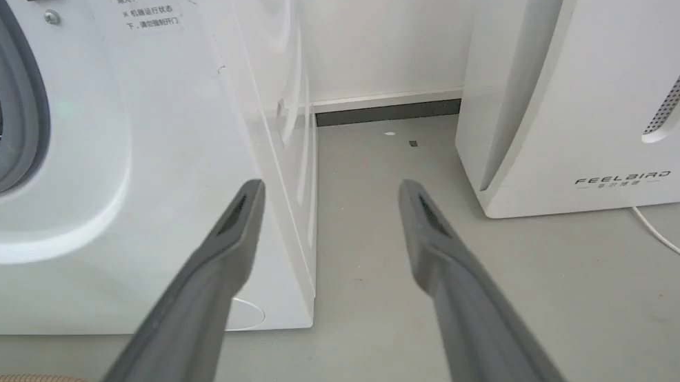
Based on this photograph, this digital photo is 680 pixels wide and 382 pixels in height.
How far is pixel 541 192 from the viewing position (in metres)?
0.546

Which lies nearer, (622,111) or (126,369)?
(126,369)

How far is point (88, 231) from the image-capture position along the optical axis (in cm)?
32.1

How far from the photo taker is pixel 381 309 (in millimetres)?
527

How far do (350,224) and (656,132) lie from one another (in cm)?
46.9

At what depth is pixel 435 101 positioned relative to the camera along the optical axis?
2.640 ft

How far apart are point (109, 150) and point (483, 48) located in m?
0.505

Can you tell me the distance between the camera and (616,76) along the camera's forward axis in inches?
15.11

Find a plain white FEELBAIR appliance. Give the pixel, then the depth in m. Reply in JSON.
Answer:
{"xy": [609, 64], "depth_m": 0.372}

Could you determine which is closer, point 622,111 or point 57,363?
point 622,111

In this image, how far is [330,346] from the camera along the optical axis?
0.496 metres

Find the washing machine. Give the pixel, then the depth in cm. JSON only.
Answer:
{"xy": [162, 98], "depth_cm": 21.1}

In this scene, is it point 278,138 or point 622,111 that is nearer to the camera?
point 278,138

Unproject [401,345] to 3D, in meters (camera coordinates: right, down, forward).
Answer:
(0.085, 0.215, 0.490)

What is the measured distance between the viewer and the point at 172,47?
0.187m

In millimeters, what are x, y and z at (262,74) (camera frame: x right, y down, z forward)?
(-69, -103, 291)

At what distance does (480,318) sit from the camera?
7.1 cm

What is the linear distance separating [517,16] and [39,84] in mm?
477

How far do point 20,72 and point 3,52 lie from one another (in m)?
0.015
